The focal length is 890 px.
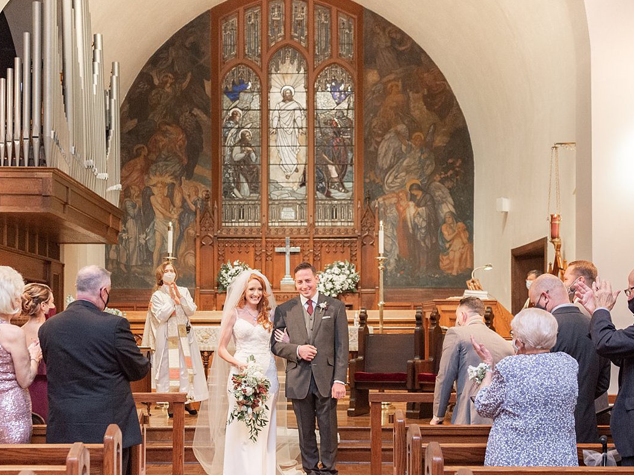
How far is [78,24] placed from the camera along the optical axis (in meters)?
9.52

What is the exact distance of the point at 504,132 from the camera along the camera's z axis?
1318cm

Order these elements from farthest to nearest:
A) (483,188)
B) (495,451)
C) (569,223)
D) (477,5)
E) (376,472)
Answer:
(483,188) → (477,5) → (569,223) → (376,472) → (495,451)

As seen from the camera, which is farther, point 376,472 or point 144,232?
point 144,232

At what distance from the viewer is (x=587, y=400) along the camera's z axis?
185 inches

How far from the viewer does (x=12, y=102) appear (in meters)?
8.10

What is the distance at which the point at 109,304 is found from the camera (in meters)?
14.3

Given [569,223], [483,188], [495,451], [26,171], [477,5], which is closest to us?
[495,451]

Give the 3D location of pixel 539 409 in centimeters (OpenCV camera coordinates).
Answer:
(89, 69, 359)

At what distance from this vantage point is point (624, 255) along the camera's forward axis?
8.13 meters

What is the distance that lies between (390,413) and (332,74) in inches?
308

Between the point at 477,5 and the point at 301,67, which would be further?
the point at 301,67

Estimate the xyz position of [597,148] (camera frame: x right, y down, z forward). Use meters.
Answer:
(2.56, -0.81, 8.24)

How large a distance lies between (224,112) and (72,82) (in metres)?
6.17

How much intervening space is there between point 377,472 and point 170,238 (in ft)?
17.9

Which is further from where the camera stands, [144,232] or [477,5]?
[144,232]

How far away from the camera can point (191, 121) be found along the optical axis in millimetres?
15137

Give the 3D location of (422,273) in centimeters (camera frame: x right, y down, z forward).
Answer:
(176, 60, 1496)

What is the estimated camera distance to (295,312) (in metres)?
6.29

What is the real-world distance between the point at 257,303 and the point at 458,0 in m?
7.57

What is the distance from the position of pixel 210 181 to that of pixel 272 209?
1150 mm

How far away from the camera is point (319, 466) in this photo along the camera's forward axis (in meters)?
6.57

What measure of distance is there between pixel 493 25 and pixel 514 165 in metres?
1.96
